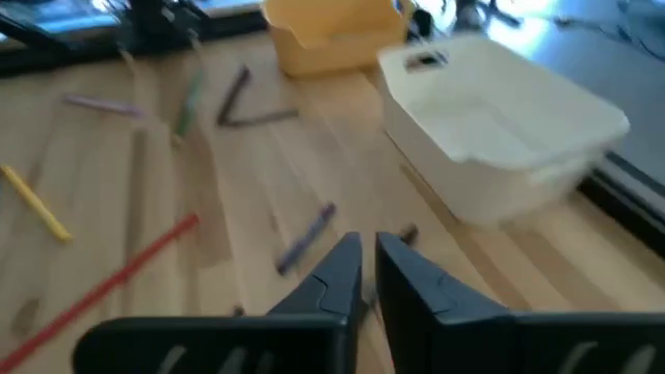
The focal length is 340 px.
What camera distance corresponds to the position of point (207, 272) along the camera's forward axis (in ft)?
0.882

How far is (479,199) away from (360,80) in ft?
0.890

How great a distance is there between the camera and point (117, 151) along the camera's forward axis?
379 millimetres

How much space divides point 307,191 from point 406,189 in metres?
0.096

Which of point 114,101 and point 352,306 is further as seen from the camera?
point 114,101

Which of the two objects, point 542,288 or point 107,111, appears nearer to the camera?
point 542,288

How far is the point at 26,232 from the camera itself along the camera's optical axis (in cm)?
30.0

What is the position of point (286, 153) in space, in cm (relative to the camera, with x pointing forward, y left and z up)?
(36.9, 5.8, 3.8)

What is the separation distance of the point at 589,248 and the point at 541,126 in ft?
0.413

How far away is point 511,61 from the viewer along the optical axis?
1.151 ft

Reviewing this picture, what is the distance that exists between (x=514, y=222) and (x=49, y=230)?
41.8cm

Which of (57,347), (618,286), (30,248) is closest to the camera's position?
(57,347)

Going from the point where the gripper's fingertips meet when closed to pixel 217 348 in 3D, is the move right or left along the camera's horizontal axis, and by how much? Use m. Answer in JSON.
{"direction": "left", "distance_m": 0.024}

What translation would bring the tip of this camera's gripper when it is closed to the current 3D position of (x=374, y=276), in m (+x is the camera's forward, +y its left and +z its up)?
(0.154, -0.017, -0.051)

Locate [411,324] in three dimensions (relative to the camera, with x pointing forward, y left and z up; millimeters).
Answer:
(71, -15, -29)

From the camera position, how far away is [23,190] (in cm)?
33.1

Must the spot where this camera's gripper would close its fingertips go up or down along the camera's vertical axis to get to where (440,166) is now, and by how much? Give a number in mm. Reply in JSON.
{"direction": "up", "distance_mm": 37}

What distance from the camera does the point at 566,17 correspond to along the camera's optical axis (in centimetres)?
277.9

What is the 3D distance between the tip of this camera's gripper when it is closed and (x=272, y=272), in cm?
17.7

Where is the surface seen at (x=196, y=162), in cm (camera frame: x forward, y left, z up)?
(36.1, 15.3, 2.8)

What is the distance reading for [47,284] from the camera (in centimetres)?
26.5

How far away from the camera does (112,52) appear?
1.750 feet

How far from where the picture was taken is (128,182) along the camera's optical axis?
34.2cm

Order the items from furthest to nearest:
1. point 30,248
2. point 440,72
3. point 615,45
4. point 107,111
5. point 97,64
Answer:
1. point 615,45
2. point 97,64
3. point 107,111
4. point 440,72
5. point 30,248

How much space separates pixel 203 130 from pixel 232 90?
85 millimetres

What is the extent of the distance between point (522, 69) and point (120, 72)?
0.550 m

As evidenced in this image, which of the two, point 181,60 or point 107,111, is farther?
point 181,60
